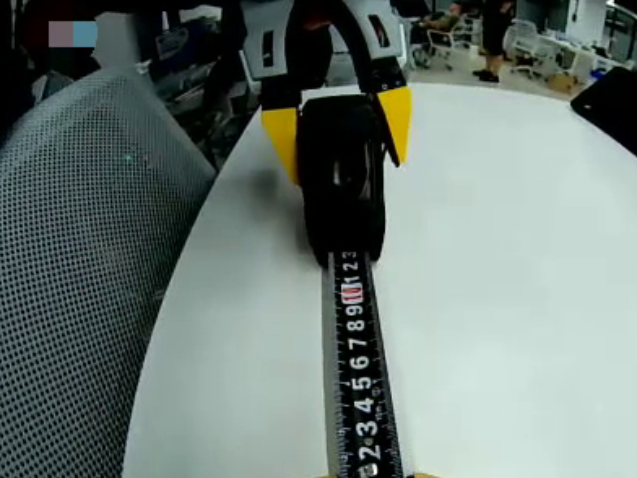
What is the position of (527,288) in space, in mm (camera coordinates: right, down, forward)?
(120, 25, 172)

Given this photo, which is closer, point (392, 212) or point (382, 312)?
point (382, 312)

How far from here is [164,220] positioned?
0.277 m

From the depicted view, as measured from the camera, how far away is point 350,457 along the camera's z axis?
10.8cm

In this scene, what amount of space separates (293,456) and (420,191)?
20.6 cm

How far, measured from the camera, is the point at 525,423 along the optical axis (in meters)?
0.115

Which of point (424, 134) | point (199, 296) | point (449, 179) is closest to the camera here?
point (199, 296)

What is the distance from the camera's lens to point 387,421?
11.6cm

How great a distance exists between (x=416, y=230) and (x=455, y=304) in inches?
2.59

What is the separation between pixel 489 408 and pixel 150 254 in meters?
0.251

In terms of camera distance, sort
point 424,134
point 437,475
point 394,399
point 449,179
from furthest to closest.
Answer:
point 424,134
point 449,179
point 394,399
point 437,475

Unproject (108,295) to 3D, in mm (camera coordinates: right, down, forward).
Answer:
(-143, 29, 199)

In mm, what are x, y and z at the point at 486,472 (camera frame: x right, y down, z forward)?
(66, 93, 103)

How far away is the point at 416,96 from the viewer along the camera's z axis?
0.453m

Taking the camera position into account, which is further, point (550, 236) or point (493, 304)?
point (550, 236)

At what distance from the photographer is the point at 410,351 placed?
15.3cm

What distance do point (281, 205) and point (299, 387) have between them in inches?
5.84

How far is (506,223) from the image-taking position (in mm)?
218

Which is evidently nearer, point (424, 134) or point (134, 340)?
point (134, 340)

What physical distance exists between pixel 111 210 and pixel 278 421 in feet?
0.640

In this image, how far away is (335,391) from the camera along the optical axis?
0.131 metres

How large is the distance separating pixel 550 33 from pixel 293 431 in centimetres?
453.3

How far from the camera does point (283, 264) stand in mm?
212
